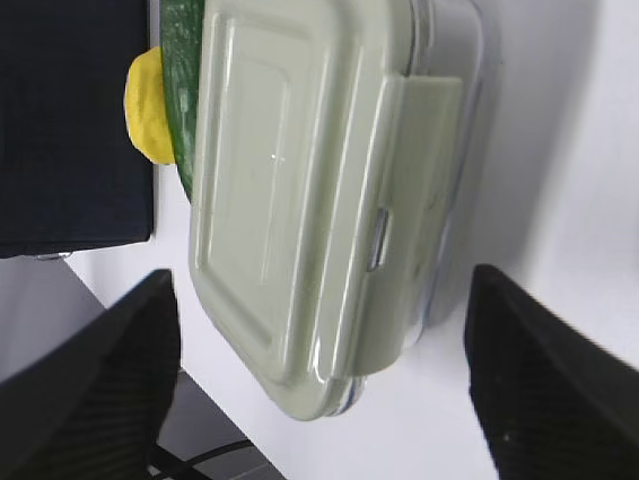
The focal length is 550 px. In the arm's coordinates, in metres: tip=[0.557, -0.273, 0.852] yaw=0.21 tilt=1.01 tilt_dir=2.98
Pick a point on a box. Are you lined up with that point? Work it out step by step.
Box: pixel (309, 163)
Spot straight below the gripper: (534, 255)
Error right in the image ≈ -0.026 m
Error up in the image ≈ 0.029 m
Image right, in the arm's axes = (cos(yaw), sin(yaw)) = (cos(0.21), sin(0.21)) = (0.978, 0.208)
Image up, in the arm's axes = (-sin(yaw), cos(yaw)) = (-0.208, 0.978)
Move = error right * image right + error up * image up = -0.026 * (0.978, 0.208) + 0.029 * (-0.208, 0.978) = (-0.031, 0.023) m
New position = tip + move = (0.557, -0.273) + (-0.031, 0.023) = (0.526, -0.250) m
Distance to move = sqrt((-0.031)^2 + 0.023^2) = 0.039 m
Lined up (within 0.02 m)? 0.039 >= 0.02, so no
